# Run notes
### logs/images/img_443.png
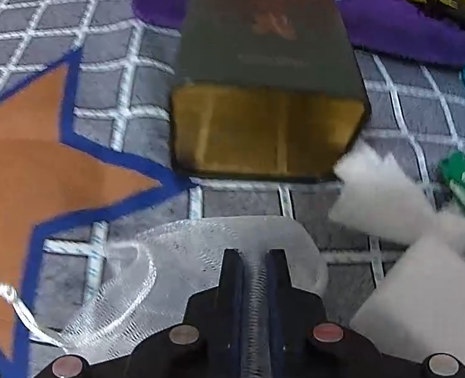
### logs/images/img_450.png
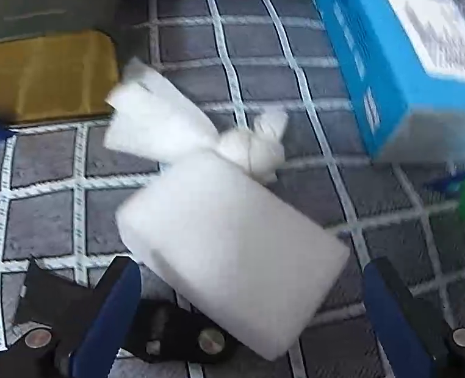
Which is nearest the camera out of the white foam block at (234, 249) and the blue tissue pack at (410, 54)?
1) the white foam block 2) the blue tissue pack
1)

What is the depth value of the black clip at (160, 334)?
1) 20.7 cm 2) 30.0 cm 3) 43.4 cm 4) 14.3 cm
4)

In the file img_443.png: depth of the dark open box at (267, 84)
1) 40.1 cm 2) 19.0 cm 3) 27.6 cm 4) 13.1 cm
4)

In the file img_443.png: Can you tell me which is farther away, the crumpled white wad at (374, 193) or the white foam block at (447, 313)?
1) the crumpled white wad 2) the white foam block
1)

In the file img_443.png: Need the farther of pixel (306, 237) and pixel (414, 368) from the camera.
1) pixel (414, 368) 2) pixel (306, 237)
2)

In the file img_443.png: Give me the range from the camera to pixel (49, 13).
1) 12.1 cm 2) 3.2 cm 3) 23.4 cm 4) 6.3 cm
3)

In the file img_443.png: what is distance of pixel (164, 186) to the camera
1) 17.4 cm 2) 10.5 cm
1)

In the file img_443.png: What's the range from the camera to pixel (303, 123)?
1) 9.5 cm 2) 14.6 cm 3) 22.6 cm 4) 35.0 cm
2)

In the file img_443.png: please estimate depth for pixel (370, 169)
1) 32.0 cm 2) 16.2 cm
2)

